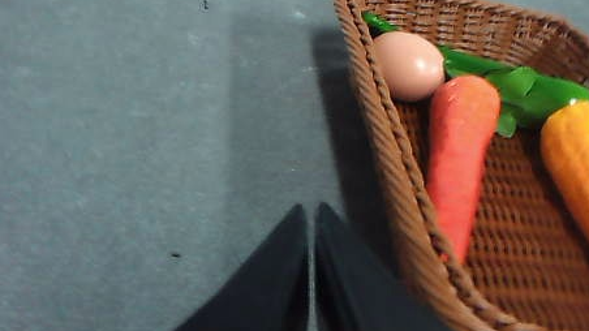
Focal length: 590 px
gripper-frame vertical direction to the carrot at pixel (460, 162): down
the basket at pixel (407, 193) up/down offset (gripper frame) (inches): down by 2.2
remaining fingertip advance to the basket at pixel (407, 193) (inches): 4.0
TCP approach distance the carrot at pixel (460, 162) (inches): 6.5
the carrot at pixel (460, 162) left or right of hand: right
